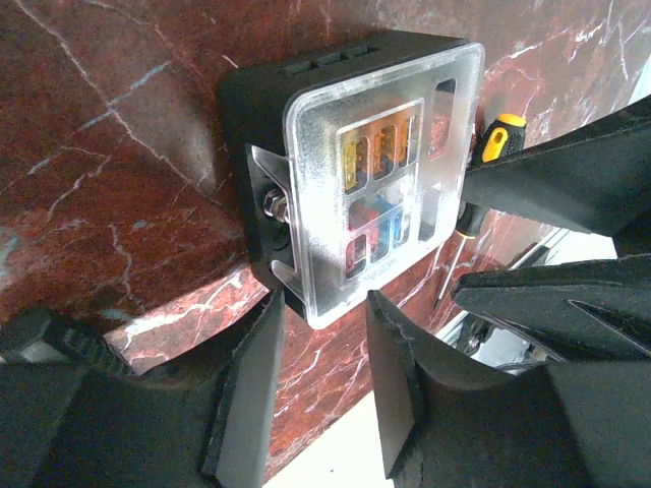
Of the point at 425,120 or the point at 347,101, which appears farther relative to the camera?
the point at 425,120

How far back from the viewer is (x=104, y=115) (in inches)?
3.92

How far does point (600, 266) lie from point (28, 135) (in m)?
0.15

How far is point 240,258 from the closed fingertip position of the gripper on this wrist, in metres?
0.03

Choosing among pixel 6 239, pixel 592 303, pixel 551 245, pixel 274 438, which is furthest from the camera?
pixel 551 245

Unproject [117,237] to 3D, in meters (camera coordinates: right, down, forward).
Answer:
(-0.061, -0.002, 0.116)

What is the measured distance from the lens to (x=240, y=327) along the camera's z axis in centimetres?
10.3

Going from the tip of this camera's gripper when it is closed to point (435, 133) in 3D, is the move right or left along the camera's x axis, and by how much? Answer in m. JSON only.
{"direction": "right", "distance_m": 0.046}

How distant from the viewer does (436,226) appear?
6.92 inches

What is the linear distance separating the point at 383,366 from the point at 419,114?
0.08 meters

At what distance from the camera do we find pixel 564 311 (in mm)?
125

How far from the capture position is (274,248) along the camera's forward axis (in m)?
0.14

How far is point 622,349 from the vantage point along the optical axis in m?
0.13

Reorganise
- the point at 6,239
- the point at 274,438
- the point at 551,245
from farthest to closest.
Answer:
the point at 551,245 > the point at 274,438 > the point at 6,239

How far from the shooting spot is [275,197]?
0.405 feet

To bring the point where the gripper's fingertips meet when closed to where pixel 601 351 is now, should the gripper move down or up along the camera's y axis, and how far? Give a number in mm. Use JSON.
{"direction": "down", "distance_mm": 19}

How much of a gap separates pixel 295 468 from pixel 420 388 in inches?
9.83

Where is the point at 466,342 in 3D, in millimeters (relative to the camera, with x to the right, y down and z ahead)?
(144, 100, 410)

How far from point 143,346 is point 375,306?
83 mm

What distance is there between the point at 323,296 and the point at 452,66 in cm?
8.9

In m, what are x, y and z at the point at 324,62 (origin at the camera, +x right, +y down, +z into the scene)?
(-0.001, -0.055, 0.119)

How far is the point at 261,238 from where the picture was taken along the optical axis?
0.13 m

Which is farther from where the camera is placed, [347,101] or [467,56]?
[467,56]

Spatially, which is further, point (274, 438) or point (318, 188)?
point (274, 438)

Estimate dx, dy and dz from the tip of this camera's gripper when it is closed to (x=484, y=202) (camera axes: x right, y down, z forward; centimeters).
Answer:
(7.7, -3.7, 2.8)

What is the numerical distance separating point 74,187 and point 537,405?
0.365 ft

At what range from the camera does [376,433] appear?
363 millimetres
